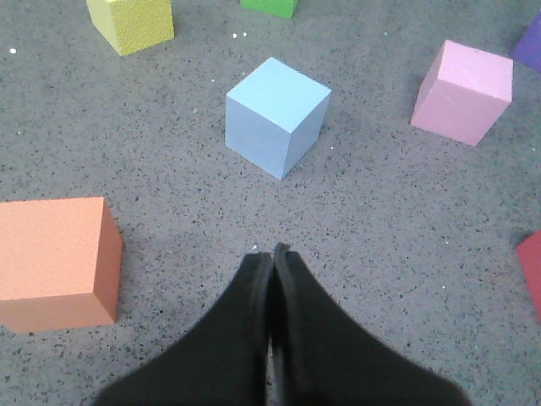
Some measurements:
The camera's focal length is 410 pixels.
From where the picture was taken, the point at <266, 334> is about 9.5 cm away.
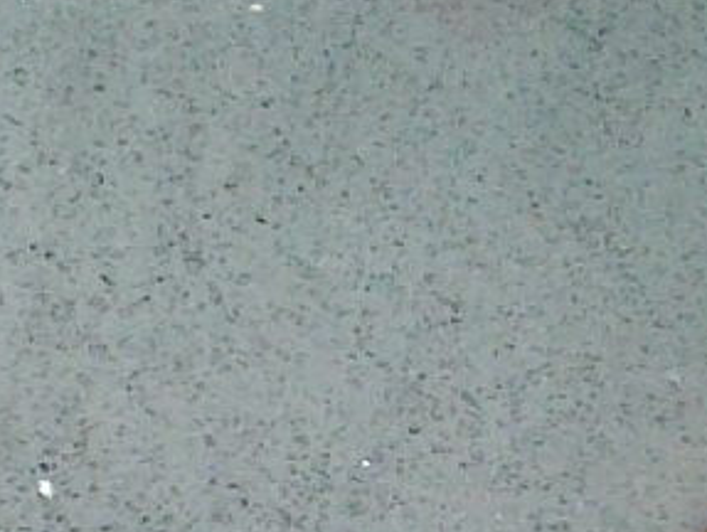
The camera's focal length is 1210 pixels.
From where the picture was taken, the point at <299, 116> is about 37.4 cm away.
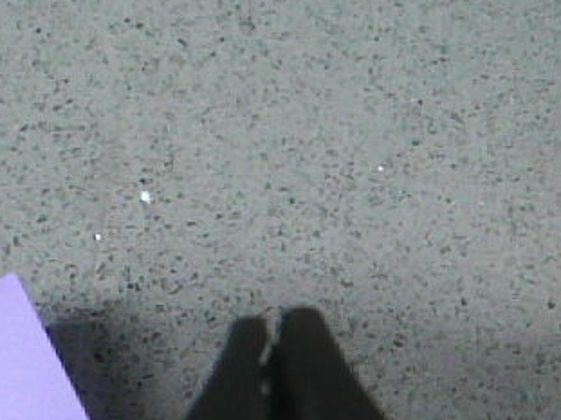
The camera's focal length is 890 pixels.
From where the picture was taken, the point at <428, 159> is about 32.1 cm away.
